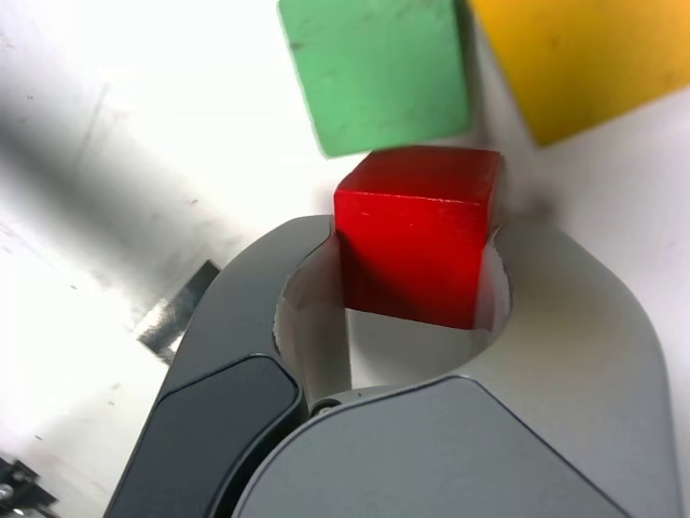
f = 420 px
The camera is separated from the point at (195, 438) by 63 mm.
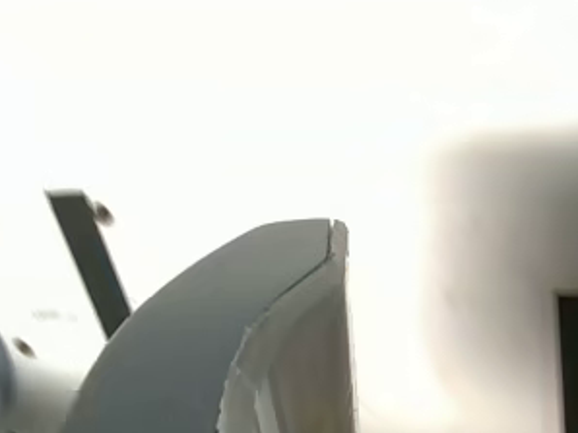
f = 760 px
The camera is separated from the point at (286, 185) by 258 mm.
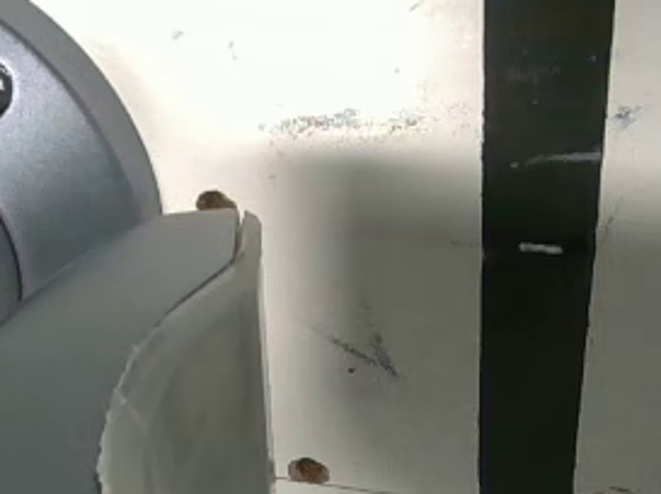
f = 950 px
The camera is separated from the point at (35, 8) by 174 mm.
